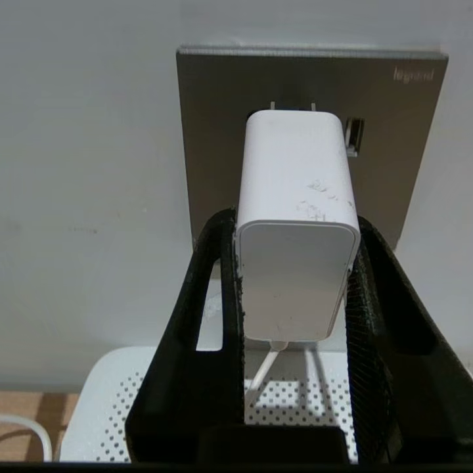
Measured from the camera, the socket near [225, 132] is 146 millimetres away.
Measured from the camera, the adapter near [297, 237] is 104 millimetres away.
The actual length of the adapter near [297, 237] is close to 70 millimetres.
